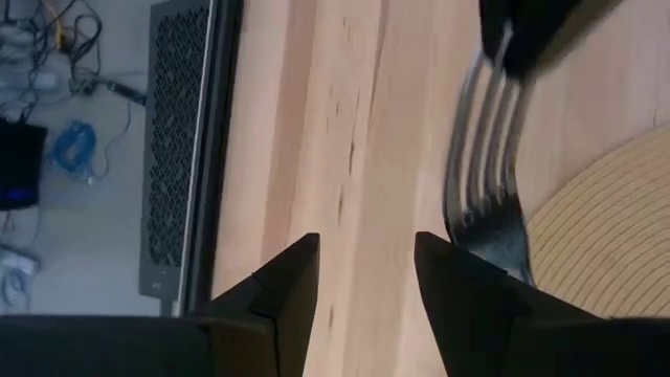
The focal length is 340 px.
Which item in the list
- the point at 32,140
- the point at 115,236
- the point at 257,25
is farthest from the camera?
the point at 32,140

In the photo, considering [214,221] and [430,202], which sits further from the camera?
[214,221]

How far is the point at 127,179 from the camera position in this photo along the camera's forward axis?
1588 millimetres

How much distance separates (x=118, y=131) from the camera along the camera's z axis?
1.62 m

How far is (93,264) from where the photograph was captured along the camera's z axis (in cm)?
166.9

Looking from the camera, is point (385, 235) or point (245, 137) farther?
point (245, 137)

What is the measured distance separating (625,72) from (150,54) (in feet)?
2.52

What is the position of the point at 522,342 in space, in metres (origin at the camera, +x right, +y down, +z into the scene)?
(0.030, 0.025, 0.055)

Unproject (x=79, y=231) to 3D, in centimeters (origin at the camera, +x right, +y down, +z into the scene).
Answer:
(-133.0, 20.6, 172.5)

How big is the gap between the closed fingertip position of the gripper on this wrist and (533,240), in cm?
15.8

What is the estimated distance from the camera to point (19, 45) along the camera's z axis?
6.267ft

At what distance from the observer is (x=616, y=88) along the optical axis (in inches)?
8.03

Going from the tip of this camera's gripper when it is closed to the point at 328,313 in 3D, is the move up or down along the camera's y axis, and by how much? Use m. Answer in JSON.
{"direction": "down", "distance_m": 0.080}

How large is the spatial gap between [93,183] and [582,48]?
79.69 inches

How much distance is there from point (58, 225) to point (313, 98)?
7.005ft

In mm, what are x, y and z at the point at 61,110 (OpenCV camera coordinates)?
(-1504, -443, 1824)

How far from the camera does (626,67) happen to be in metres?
0.20

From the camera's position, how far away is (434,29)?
24.9 cm

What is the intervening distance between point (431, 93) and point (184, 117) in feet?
1.77

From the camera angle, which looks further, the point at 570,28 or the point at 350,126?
the point at 350,126

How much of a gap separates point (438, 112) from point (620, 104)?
107 millimetres

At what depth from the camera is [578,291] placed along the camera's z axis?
0.21m

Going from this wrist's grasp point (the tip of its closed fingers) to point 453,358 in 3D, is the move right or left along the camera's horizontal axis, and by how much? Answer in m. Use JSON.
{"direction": "right", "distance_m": 0.017}

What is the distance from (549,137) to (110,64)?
79.66 inches

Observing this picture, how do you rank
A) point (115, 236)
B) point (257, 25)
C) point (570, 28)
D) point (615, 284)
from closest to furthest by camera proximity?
point (570, 28) → point (615, 284) → point (257, 25) → point (115, 236)

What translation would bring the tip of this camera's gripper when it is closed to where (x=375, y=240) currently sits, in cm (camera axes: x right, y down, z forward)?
(1.9, 1.8, 15.2)

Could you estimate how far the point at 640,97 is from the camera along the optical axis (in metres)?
0.20
